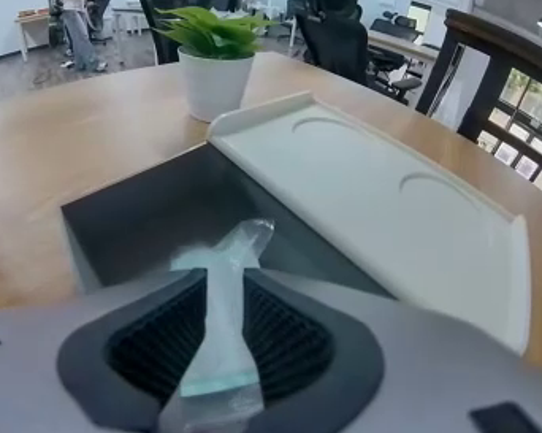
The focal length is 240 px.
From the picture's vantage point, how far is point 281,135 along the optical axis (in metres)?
0.201

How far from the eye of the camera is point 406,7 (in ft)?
9.880

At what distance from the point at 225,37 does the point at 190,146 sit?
0.146 metres

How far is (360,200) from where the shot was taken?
0.170 meters

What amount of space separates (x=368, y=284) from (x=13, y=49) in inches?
223.19

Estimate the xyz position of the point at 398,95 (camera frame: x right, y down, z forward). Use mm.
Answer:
(811, -676, 1297)

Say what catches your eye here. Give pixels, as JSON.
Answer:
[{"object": "pack", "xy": [219, 329]}]

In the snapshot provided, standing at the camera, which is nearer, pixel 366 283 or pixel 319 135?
pixel 366 283

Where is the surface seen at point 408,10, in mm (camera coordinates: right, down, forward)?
(2644, -3308, 3032)

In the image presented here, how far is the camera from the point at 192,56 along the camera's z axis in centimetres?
25.7

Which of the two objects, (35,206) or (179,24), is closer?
(35,206)

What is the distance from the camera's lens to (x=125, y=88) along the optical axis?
35.8 centimetres

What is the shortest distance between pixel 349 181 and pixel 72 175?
0.279 meters

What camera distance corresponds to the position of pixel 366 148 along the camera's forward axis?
0.214m

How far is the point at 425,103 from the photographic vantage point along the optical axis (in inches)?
24.47

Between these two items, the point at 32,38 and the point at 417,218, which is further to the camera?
the point at 32,38

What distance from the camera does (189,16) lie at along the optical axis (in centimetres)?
19.9

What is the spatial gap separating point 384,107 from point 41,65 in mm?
4396
